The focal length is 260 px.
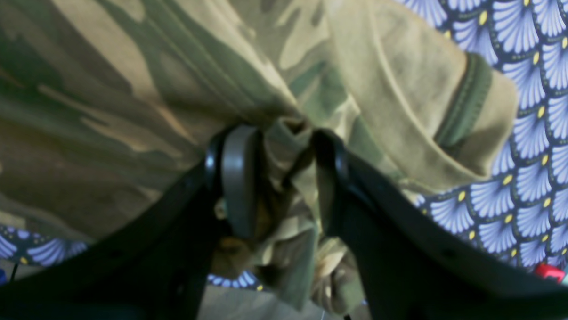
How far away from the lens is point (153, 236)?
61mm

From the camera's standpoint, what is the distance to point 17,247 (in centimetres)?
11.1

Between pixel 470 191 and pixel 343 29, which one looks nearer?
pixel 343 29

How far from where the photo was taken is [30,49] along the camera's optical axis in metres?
0.081

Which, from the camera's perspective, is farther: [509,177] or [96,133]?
[509,177]

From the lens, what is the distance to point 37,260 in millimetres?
115

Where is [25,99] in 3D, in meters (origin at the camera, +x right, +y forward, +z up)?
(-0.090, 0.089, 0.021)

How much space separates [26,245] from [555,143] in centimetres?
29.5

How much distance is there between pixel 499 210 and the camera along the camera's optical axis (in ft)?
0.567

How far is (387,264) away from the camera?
0.224ft

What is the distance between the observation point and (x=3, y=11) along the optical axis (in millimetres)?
76

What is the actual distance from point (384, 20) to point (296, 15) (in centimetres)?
3.3

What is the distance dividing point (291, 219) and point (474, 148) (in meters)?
0.083

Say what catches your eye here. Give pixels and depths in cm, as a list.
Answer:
- patterned cloth [538, 149]: 16.1 cm

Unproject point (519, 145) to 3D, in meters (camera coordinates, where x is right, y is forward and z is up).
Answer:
(0.145, 0.157, 0.009)

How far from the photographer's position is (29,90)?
88 millimetres

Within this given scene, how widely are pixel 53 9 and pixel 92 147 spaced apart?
4.5cm

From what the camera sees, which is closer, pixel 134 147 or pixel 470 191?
pixel 134 147
